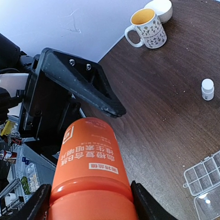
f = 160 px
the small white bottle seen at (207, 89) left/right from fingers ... Right 26.2 centimetres
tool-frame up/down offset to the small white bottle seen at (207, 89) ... Up 1.5 centimetres
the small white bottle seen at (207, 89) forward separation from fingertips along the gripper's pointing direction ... 20.9 centimetres
